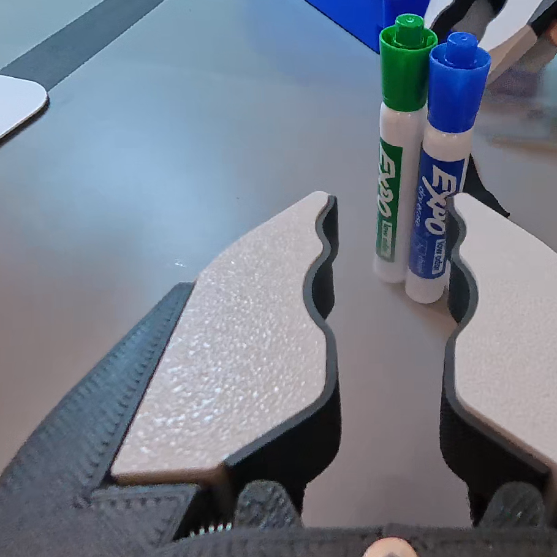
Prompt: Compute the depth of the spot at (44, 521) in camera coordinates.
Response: 68 mm.

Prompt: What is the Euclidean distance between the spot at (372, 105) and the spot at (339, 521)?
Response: 253 mm.

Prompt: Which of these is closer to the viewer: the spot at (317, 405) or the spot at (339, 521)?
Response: The spot at (317, 405).

